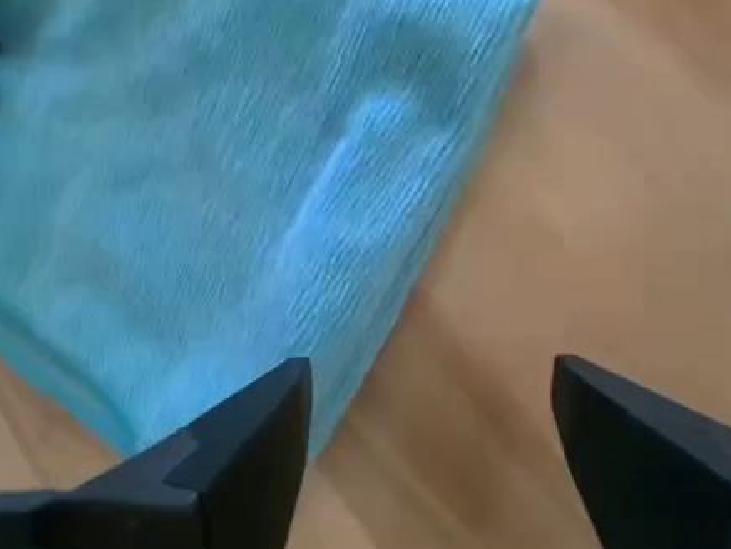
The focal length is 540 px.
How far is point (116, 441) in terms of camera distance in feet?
0.570

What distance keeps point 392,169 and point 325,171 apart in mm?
19

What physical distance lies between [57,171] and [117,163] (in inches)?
1.14

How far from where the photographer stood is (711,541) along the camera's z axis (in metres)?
0.060

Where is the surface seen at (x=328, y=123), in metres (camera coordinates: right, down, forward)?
(-0.009, -0.039, 0.142)

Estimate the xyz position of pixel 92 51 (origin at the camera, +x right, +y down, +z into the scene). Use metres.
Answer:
(-0.091, -0.075, 0.185)

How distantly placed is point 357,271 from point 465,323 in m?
0.029

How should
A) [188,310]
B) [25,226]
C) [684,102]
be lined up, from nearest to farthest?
[684,102]
[188,310]
[25,226]

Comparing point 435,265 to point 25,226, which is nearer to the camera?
point 435,265

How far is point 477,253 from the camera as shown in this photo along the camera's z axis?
130 millimetres

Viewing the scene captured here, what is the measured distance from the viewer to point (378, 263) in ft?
0.432

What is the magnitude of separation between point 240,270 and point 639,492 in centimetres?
11.1

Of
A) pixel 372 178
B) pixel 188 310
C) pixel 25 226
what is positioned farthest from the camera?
pixel 25 226

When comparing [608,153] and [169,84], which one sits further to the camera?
[169,84]

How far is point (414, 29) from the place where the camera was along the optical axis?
131mm

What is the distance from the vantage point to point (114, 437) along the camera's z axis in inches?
6.85

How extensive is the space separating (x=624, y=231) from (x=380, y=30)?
75mm

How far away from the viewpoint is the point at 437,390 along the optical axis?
132 millimetres

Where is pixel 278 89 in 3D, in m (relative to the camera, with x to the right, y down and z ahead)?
(-0.023, -0.050, 0.148)

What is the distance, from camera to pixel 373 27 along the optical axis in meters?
0.135

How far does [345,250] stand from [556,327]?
5.3cm

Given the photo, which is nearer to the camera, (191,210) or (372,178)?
(372,178)

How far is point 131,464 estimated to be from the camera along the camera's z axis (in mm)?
65
